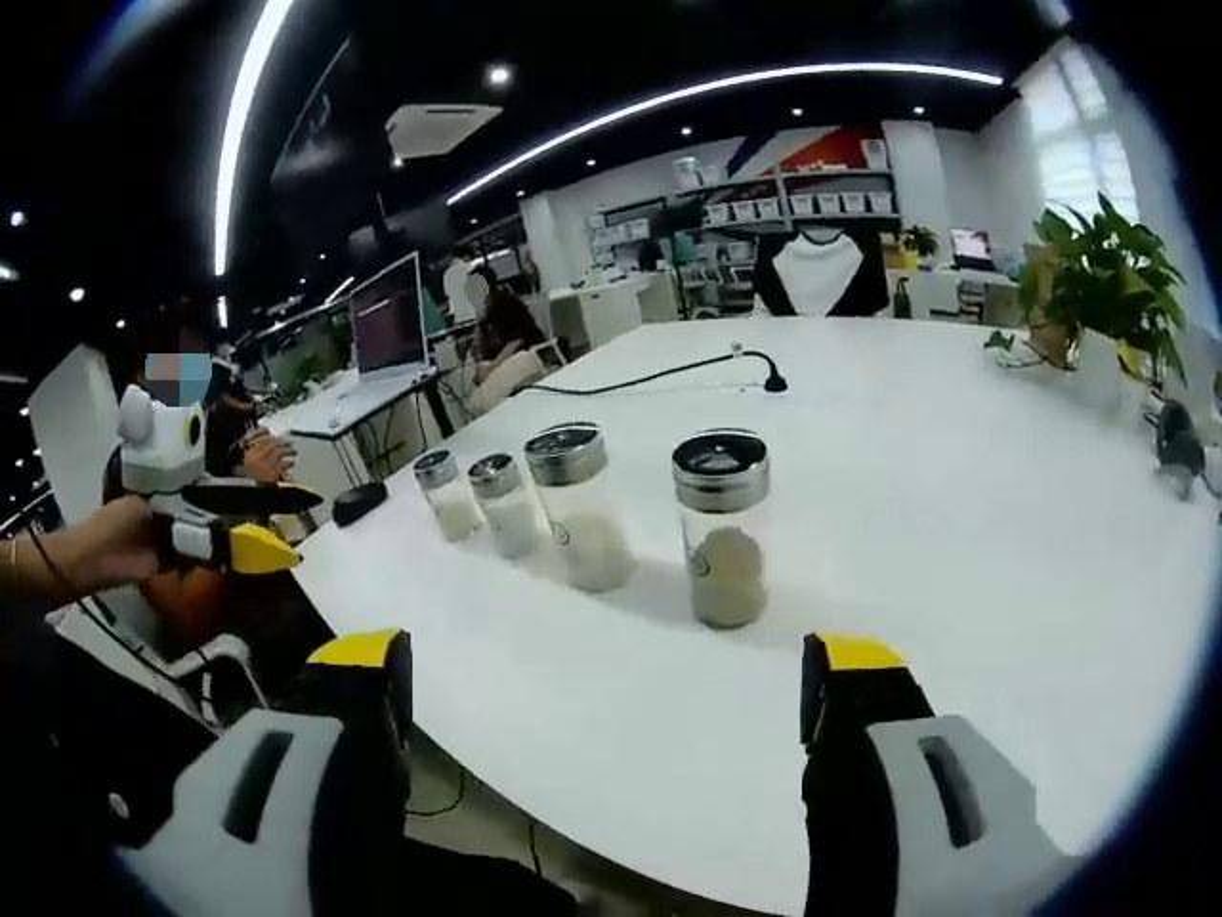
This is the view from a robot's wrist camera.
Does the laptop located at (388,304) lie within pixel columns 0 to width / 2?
Yes
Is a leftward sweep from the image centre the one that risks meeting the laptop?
Yes
